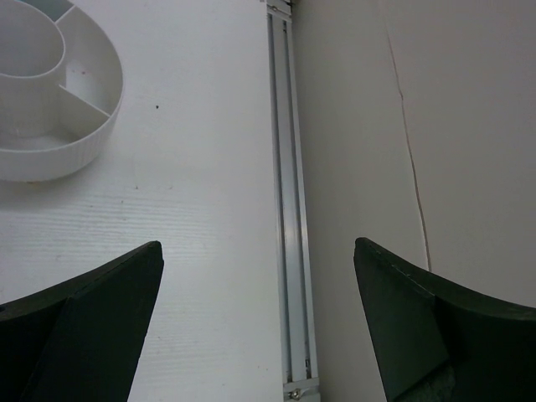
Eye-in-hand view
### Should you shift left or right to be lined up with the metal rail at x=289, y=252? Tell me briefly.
It's right for the metal rail at x=289, y=252.

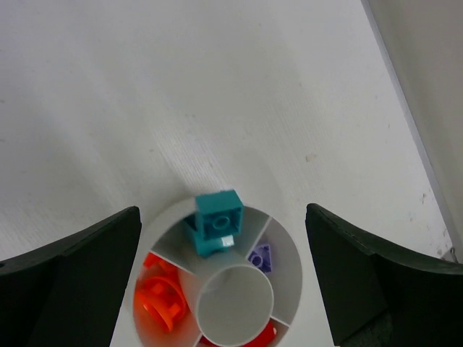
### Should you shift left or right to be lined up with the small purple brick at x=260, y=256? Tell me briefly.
It's right for the small purple brick at x=260, y=256.

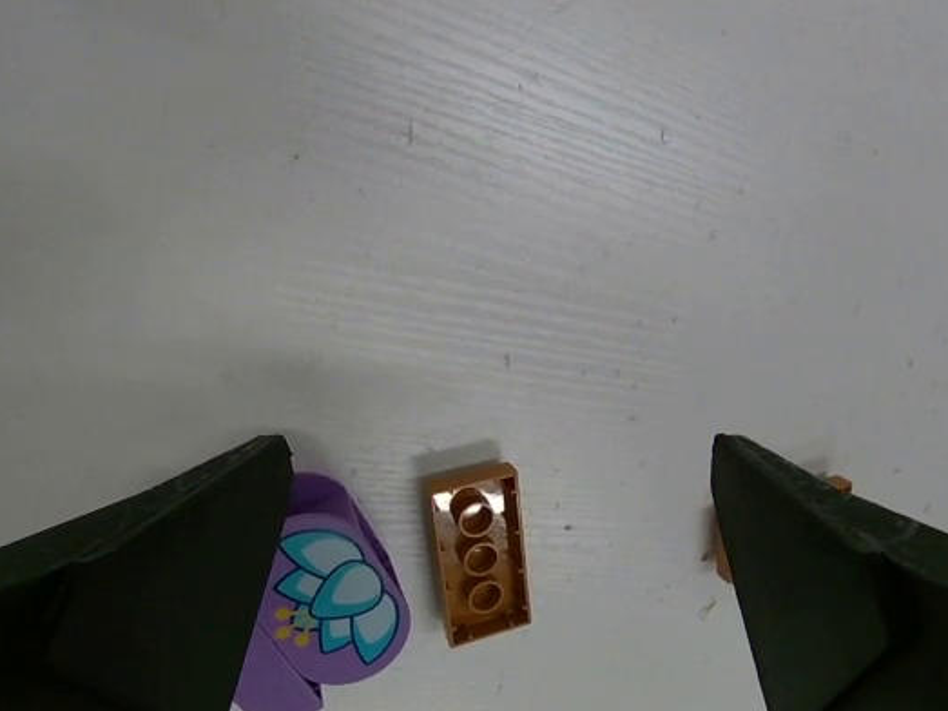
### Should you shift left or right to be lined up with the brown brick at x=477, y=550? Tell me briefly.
It's left for the brown brick at x=477, y=550.

